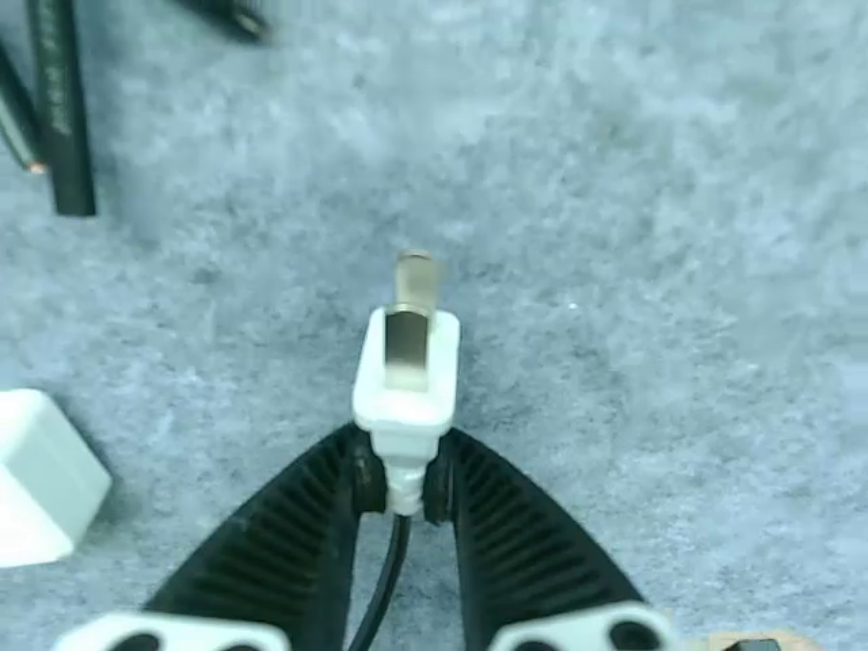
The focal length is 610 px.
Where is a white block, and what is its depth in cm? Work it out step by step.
Position in the image: (41, 475)
Edge pixels: (56, 403), (56, 560)
Size in the image = 560 - 403 = 157 px
Physical size ≈ 2.9 cm
Depth = focal length · physical size / size in the image = 610 · 2.9 / 157 = 11.3 cm
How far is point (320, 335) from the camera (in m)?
0.11
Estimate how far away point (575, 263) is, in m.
0.11
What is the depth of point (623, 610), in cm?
7.6
